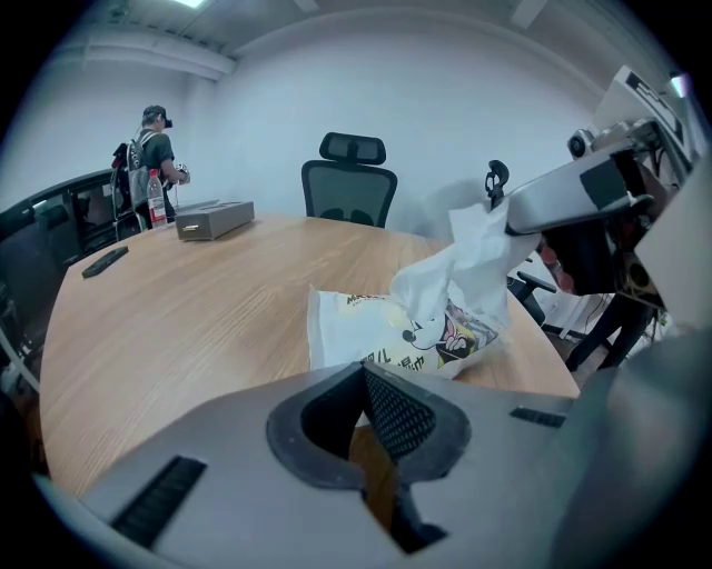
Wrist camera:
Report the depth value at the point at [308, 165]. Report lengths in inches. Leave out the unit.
30.4

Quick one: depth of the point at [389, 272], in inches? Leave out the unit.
10.9

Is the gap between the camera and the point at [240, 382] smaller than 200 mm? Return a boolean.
true

